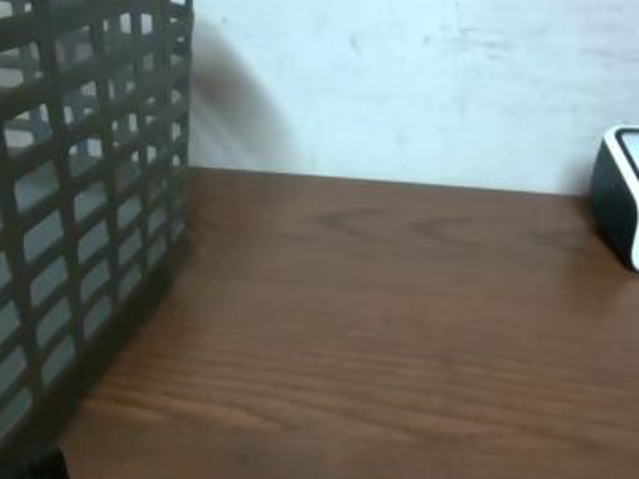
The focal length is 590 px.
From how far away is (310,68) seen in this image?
0.576 metres

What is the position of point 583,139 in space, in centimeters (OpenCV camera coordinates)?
(26.4, -10.0, 58.1)

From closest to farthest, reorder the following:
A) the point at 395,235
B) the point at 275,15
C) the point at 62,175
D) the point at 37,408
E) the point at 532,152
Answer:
the point at 62,175, the point at 37,408, the point at 395,235, the point at 275,15, the point at 532,152

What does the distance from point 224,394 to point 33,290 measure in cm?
12.7

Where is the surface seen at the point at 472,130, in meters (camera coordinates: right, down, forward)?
(0.153, -0.108, 0.588)

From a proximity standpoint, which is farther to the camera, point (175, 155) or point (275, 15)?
point (275, 15)

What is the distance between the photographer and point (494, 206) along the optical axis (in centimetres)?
57.4

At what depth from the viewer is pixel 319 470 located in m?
0.294

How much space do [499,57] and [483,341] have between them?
296mm

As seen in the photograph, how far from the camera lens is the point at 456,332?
398 mm

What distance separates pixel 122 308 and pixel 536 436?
0.248m

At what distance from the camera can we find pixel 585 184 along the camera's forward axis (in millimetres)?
602

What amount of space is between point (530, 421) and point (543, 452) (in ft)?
0.072

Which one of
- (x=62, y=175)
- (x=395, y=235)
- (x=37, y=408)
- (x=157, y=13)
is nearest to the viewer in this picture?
(x=62, y=175)

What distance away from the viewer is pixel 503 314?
0.416 metres

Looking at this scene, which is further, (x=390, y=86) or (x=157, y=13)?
(x=390, y=86)

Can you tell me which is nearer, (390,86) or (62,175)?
(62,175)

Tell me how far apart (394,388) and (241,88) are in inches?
14.23

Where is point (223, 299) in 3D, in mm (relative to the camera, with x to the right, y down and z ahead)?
(-68, 43, 425)

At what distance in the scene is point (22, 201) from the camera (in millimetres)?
241

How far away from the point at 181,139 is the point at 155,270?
87mm

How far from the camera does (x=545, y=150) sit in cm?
59.0

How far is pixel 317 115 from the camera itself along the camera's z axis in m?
0.598
